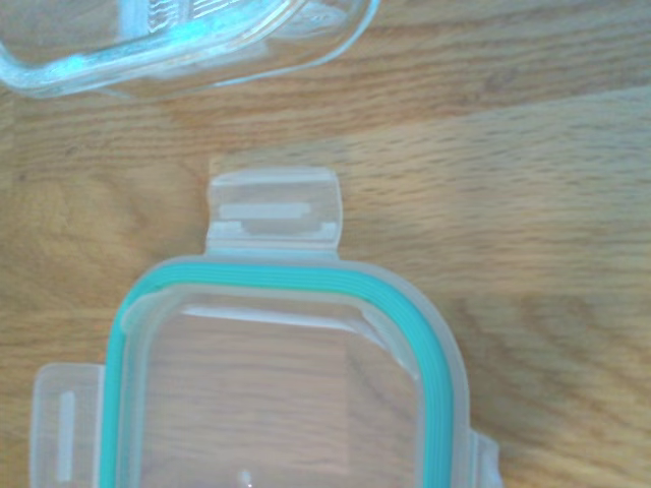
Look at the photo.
depth of the lid located at [284, 377]
A: 12.0 cm
B: 18.9 cm
Answer: B
Pick the farther one: the point at [514, 235] or the point at [298, 233].
A: the point at [514, 235]
B: the point at [298, 233]
Answer: B
For this image, determine the depth of the container located at [154, 42].
A: 10.2 cm
B: 15.3 cm
Answer: B
What's the extra depth of the point at [162, 269] beyond the point at [541, 267]?
A: 10.7 cm
B: 5.4 cm
C: 2.8 cm
Answer: B
